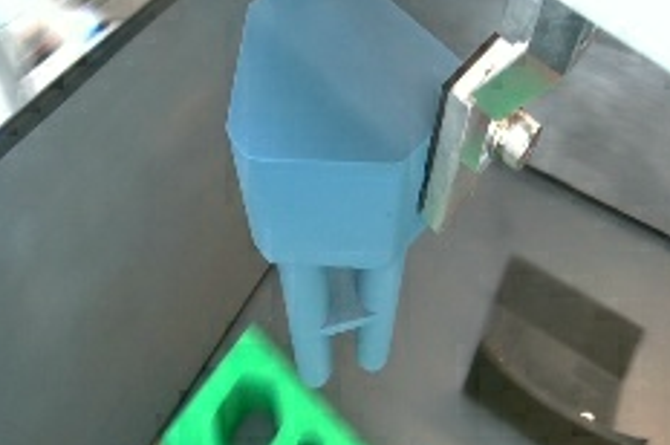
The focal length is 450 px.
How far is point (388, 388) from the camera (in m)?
0.409
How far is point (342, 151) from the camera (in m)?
0.129
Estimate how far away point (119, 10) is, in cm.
78.2
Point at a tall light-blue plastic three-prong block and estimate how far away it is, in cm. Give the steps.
Position in the image: (336, 88)
Endpoints: (235, 152), (416, 190)
Apparent size = √((416 − 235)² + (190 − 152)²) = 185 px
Real size ≈ 5.6 cm
Depth = focal length × real size / apparent size = 450 × 5.6 / 185 = 13.6 cm
